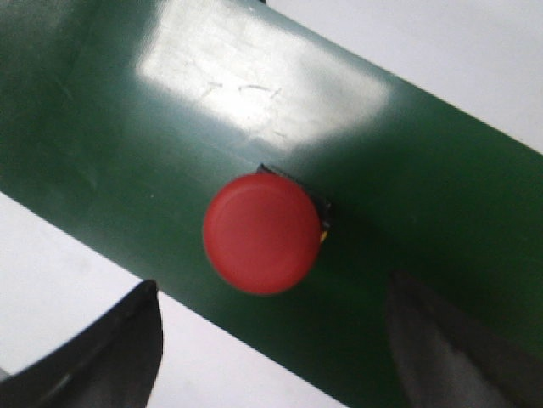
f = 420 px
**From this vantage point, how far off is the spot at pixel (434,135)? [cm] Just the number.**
19.4

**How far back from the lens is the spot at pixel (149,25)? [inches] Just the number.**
8.3

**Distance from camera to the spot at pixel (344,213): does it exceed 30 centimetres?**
No.

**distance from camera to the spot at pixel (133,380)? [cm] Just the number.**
9.3

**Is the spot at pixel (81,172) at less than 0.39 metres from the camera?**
Yes.

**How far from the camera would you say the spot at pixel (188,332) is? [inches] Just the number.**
11.6

